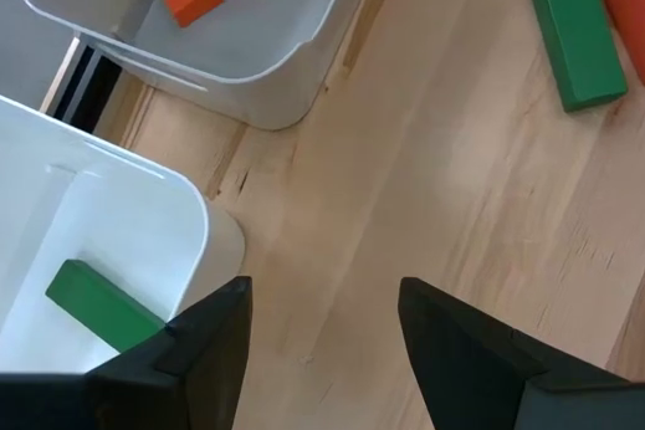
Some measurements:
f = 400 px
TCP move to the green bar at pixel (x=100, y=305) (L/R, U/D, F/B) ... 12 cm left, then 6 cm down, then 10 cm forward
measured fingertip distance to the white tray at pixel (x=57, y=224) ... 21 cm
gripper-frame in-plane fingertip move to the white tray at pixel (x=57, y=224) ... 16 cm left, then 3 cm down
